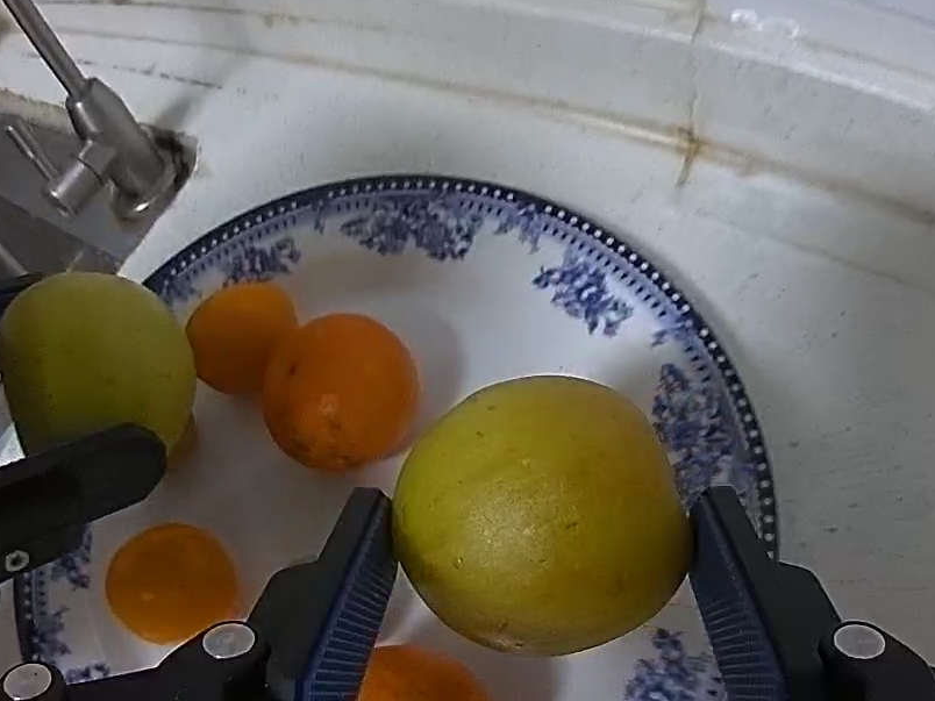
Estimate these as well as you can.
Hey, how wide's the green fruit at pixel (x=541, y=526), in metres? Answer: Probably around 0.046 m.
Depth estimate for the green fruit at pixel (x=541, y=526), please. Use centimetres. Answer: About 10.2 cm.
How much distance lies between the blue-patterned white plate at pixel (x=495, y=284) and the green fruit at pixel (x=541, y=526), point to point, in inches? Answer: Best guess: 4.3 in.
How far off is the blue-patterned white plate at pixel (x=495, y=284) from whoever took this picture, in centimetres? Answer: That's 20.3 cm.
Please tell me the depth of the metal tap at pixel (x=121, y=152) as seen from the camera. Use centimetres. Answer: Looks like 25.5 cm.
